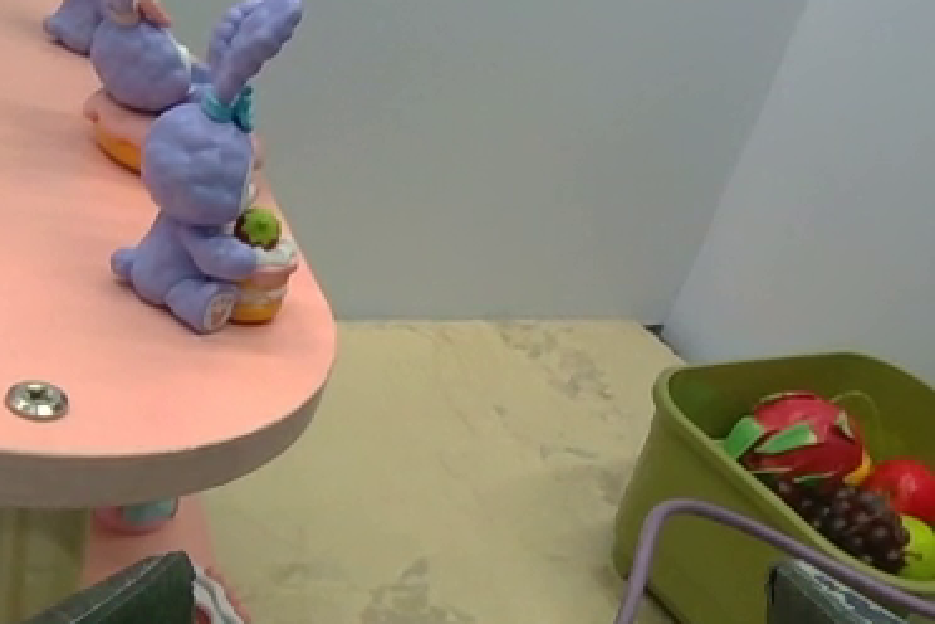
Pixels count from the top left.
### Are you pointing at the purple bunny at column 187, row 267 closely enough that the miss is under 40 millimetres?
no

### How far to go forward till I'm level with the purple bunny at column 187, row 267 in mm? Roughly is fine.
128 millimetres

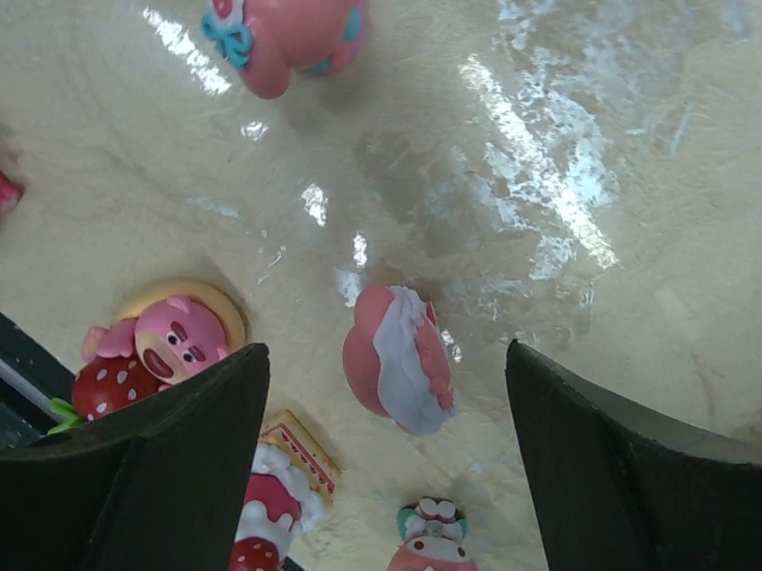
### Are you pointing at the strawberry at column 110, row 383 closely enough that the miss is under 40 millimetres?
no

